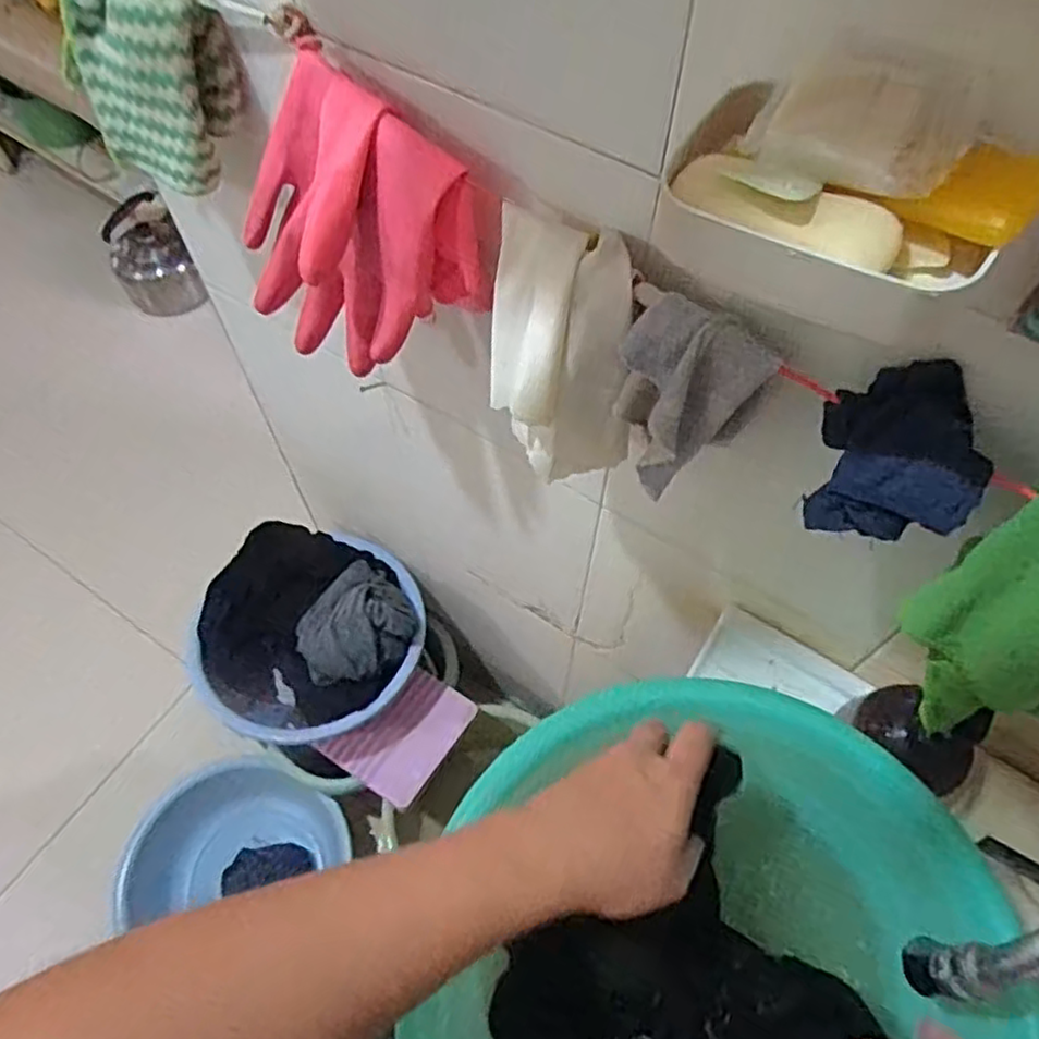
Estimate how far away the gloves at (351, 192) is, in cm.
48.8
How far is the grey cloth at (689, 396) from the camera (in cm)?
43.9
